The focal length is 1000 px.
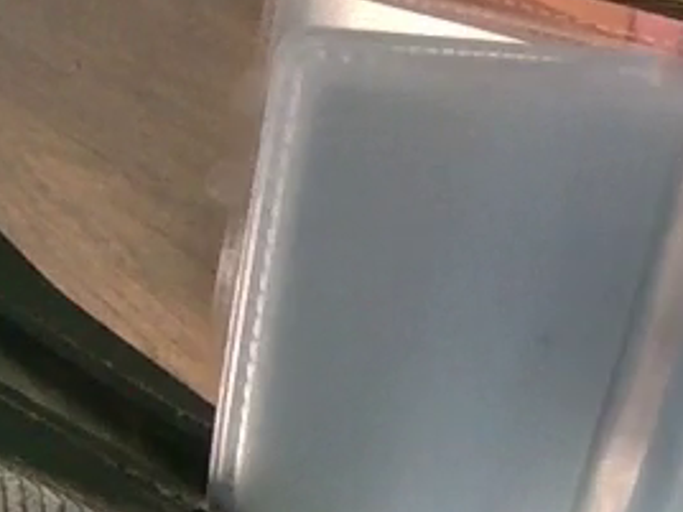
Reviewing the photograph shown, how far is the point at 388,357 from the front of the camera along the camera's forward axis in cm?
9.5

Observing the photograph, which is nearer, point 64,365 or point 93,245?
point 64,365

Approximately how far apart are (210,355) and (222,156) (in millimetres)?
39

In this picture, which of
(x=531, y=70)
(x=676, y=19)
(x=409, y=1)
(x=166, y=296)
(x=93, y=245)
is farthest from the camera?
(x=93, y=245)

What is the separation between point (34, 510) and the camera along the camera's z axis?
87 mm

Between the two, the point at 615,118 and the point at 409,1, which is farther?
the point at 409,1

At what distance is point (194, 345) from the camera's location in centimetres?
20.5

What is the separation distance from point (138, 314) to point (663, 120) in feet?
0.46

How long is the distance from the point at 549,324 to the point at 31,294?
56mm

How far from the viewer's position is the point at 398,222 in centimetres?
8.9

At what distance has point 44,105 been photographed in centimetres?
25.5

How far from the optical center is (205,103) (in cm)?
20.0

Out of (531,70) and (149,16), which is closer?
(531,70)

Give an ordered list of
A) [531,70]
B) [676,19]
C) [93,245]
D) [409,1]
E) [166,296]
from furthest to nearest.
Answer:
[93,245]
[166,296]
[409,1]
[676,19]
[531,70]

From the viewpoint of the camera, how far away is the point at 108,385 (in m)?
0.10

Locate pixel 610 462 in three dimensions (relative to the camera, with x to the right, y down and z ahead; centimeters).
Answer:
(3.5, 2.7, 12.4)

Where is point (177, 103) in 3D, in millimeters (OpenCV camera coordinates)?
(-32, -31, 207)

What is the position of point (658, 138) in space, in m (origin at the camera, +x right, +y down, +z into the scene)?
(0.036, -0.013, 0.110)

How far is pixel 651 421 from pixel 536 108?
47 millimetres

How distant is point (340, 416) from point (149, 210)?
5.21 inches

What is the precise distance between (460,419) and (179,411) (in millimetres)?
29

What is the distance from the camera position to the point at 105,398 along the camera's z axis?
0.10 m

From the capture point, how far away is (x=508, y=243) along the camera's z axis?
9.9 cm
